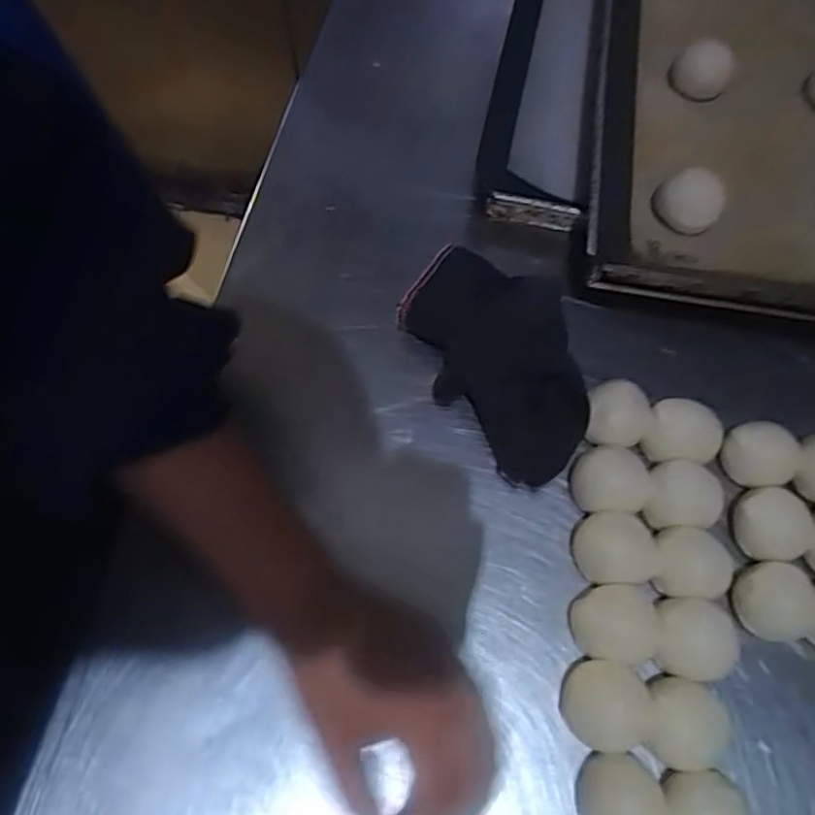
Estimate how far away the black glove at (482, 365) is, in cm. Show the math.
Edges: (427, 267), (582, 440)
True span ≈ 14.4 cm
Span in pixels = sqrt((582 - 427)^2 + (440 - 267)^2) = 232 px
Focal length ≈ 660 px
Distance from the camera = focal length * true span / span in pixels = 660 * 14.4 / 232 = 41.0 cm
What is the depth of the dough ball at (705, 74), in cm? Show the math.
Edges: (669, 70), (734, 70)
True span ≈ 4.6 cm
Span in pixels = 734 - 669 = 65 px
Distance from the camera = focal length * true span / span in pixels = 660 * 4.6 / 65 = 46.7 cm
